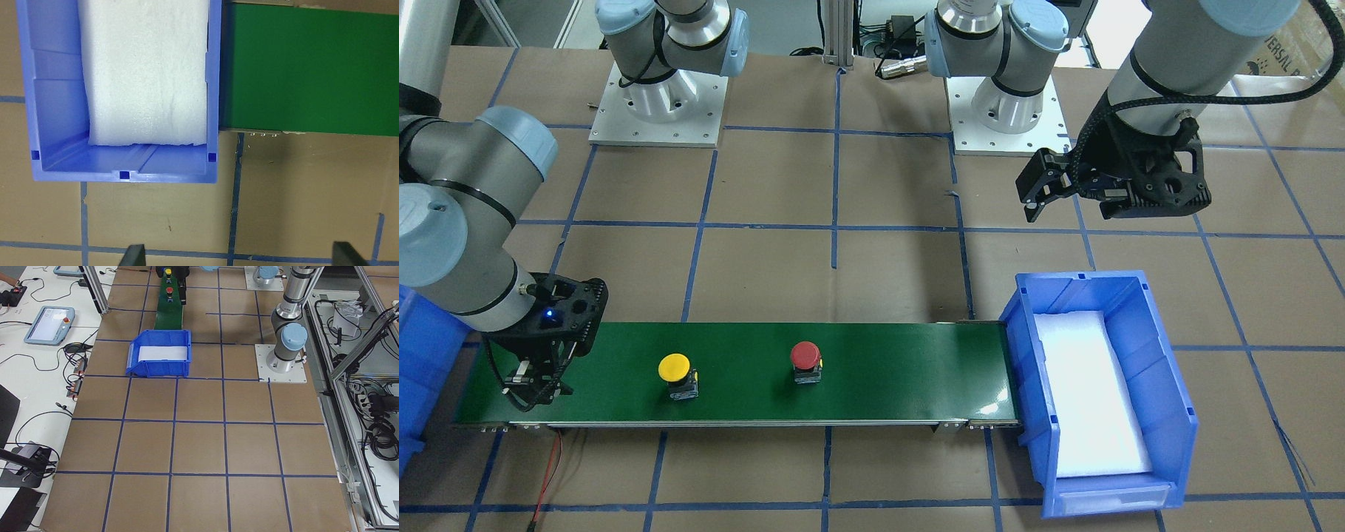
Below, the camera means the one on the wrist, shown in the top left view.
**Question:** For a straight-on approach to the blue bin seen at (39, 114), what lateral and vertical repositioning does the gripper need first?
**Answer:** Left by 198 mm and up by 67 mm

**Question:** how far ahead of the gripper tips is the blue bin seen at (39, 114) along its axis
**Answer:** 173 mm

